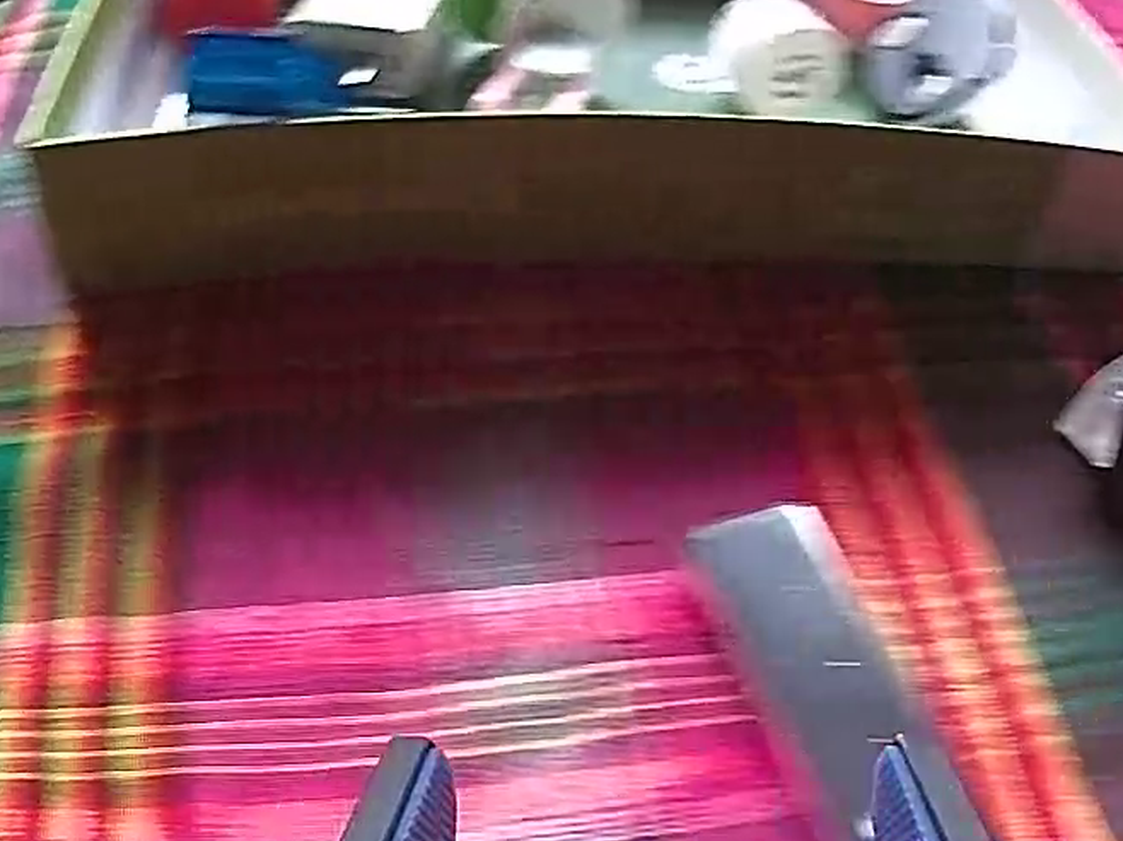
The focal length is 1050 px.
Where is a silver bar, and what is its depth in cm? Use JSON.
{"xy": [813, 683], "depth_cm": 14.5}
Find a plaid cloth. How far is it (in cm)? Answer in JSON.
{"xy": [490, 562], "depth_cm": 16.0}
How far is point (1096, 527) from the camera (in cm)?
18.2
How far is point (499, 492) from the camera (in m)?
0.168
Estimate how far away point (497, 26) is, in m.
0.218
